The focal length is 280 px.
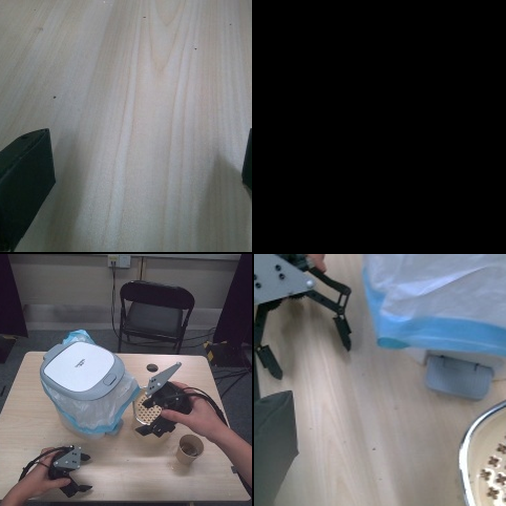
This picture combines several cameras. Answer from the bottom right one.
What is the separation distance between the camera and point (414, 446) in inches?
11.93

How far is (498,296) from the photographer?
0.482ft

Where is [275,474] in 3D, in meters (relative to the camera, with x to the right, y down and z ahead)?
(-0.030, 0.027, 0.080)

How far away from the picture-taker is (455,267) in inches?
5.68

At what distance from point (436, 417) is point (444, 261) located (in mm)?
201

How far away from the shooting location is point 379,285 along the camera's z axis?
19.4 centimetres

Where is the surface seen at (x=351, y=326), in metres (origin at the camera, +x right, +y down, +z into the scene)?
(-0.036, -0.068, 0.362)

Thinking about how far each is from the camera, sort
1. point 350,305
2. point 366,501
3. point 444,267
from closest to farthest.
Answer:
point 444,267
point 366,501
point 350,305

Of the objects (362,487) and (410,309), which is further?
(362,487)

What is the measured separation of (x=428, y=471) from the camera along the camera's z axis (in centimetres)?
29.3

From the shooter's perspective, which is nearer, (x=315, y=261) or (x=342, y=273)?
(x=315, y=261)

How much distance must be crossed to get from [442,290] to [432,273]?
10mm

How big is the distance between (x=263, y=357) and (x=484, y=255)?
9.94 inches

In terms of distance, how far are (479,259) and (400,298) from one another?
1.78 inches

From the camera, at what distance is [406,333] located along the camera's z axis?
176 millimetres

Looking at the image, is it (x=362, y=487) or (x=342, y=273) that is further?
(x=342, y=273)

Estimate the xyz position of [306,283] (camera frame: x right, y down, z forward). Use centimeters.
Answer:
(-6.5, -8.5, 25.0)

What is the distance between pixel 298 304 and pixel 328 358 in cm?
9.4

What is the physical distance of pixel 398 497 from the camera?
0.285 meters

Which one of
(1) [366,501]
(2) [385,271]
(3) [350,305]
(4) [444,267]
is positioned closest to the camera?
(4) [444,267]

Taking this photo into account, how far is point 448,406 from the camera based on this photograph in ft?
1.041

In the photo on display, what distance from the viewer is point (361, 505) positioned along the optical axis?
0.284 meters

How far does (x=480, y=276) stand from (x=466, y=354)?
0.153m
